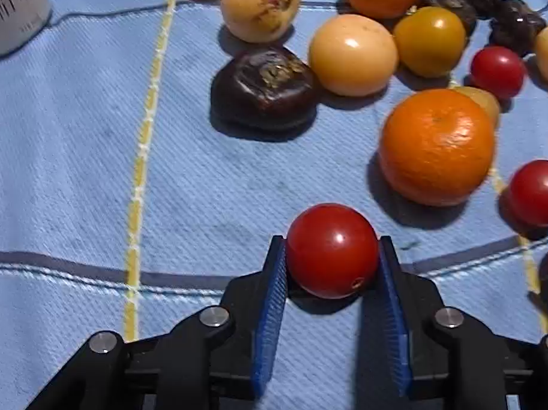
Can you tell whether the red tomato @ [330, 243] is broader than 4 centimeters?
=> no
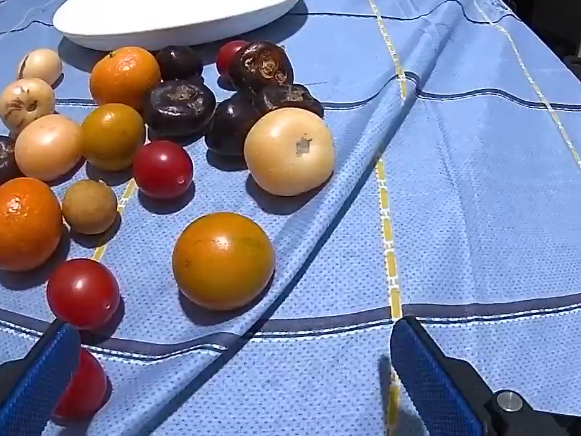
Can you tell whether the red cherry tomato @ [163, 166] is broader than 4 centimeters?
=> no
